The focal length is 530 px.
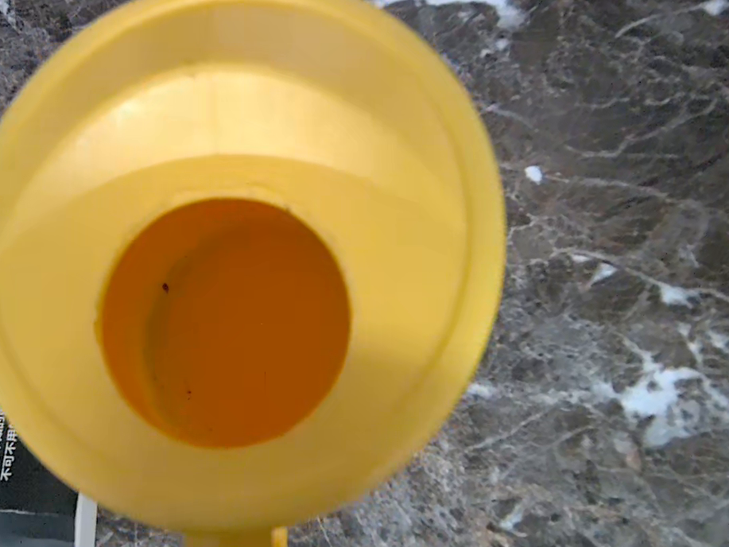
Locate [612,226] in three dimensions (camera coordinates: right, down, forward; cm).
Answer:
(8.5, -1.5, 22.4)

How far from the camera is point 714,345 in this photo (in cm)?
21.4

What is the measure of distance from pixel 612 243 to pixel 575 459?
74mm

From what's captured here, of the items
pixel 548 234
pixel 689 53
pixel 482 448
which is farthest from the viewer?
pixel 689 53

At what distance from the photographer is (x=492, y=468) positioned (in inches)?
7.74

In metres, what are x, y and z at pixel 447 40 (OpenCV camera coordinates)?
(0.031, -0.090, 0.241)

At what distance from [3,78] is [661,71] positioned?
0.914 feet

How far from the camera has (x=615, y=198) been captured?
0.744ft

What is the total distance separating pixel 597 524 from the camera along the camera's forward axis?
0.195 meters

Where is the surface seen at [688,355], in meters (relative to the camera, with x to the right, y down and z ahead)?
(0.104, 0.027, 0.213)

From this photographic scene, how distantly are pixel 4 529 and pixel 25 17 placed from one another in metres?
0.219

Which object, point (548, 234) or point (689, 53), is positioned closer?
point (548, 234)

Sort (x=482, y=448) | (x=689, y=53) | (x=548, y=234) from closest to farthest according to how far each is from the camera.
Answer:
(x=482, y=448) → (x=548, y=234) → (x=689, y=53)

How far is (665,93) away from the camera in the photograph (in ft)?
0.786

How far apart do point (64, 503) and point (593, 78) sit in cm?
24.9

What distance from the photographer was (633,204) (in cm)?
22.7

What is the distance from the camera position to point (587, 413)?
0.204 m

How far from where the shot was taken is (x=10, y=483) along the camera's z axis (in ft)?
0.538

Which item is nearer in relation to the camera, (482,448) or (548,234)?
(482,448)

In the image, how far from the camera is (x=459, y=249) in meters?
0.078

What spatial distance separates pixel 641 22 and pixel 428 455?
179 millimetres

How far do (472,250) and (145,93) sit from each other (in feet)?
0.168

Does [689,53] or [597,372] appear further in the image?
[689,53]
